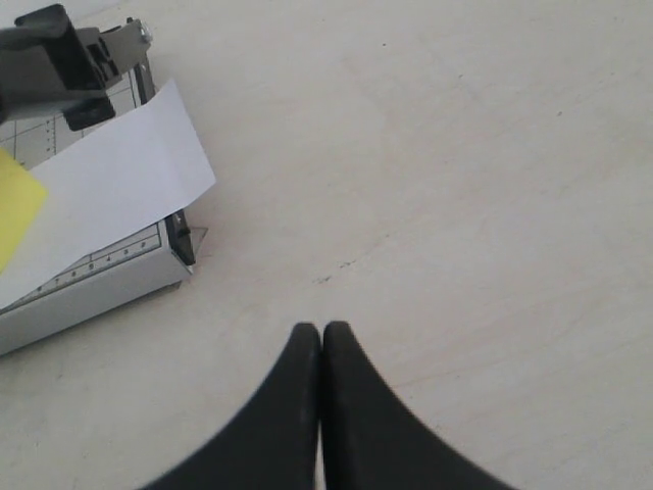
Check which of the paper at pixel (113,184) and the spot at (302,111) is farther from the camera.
spot at (302,111)
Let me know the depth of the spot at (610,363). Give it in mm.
229
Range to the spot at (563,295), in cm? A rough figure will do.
25
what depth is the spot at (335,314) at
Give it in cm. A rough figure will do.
27
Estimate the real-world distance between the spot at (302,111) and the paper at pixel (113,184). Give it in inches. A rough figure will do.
5
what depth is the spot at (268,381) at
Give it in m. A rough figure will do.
0.09
